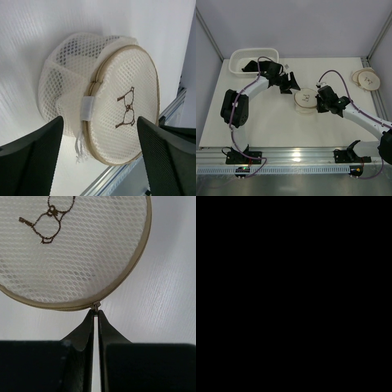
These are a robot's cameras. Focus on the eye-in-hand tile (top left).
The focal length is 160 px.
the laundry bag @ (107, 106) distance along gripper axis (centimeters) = 2.4
